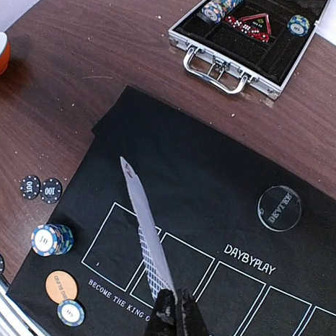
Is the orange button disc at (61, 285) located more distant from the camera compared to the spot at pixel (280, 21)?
no
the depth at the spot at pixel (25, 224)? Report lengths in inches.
12.6 inches from the camera.
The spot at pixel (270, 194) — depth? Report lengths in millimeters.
The spot at pixel (270, 194) sits about 300 millimeters away.
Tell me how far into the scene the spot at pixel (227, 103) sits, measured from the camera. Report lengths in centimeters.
Estimated at 34.9 centimeters.
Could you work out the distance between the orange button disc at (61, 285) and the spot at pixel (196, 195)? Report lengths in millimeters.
Roughly 222 millimeters in a straight line.
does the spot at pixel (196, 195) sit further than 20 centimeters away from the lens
yes
